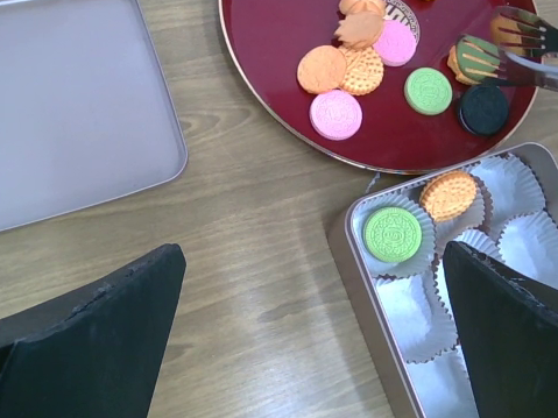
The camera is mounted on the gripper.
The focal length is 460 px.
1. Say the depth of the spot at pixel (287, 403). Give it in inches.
~13.1 inches
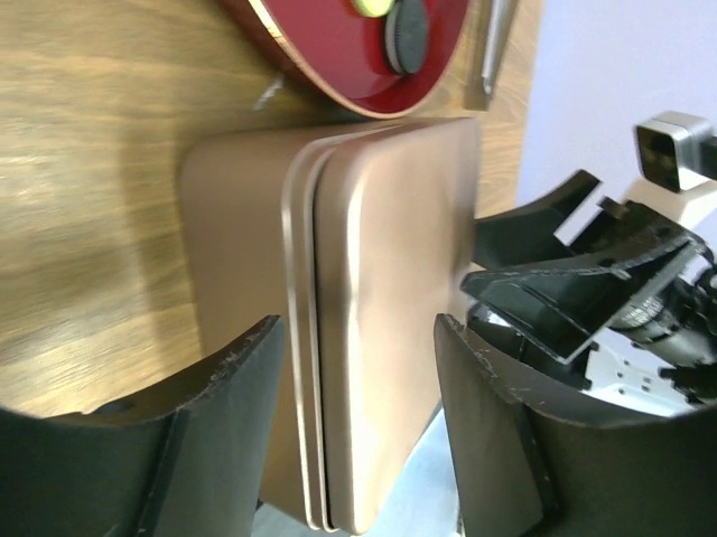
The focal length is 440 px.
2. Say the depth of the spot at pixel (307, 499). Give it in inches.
~7.5 inches
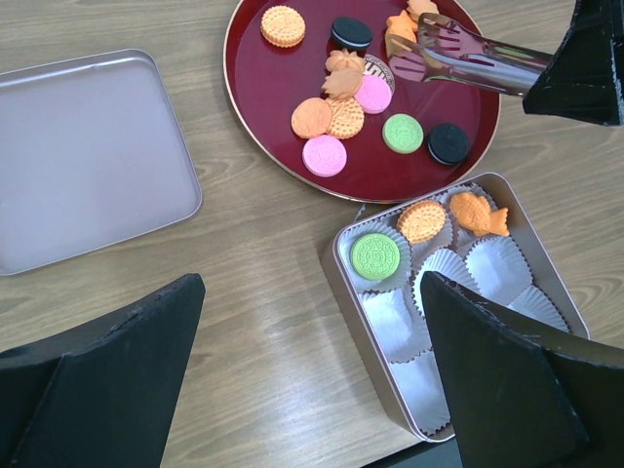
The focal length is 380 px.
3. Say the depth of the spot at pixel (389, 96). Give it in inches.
~16.1 inches
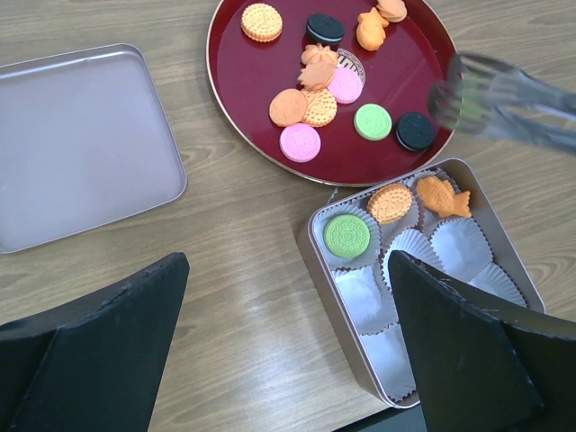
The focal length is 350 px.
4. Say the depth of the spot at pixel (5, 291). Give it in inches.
~12.0 inches
